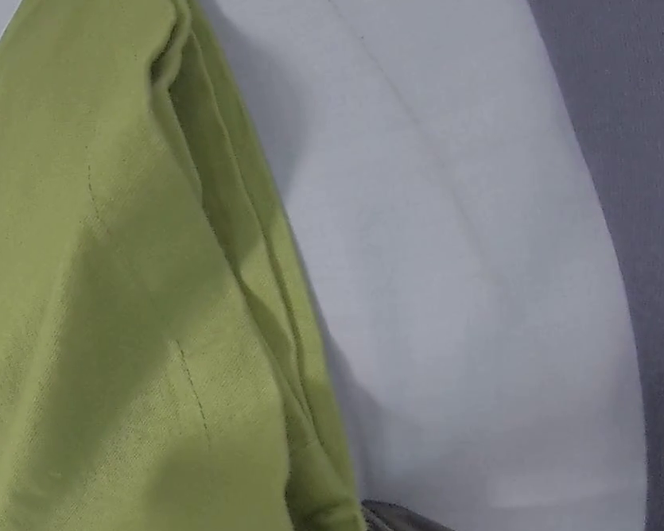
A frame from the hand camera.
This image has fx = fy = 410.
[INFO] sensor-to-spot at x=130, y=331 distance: 83 mm
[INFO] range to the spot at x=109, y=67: 111 mm
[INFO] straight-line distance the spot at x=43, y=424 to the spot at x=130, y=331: 34 mm
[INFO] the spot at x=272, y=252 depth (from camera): 91 mm
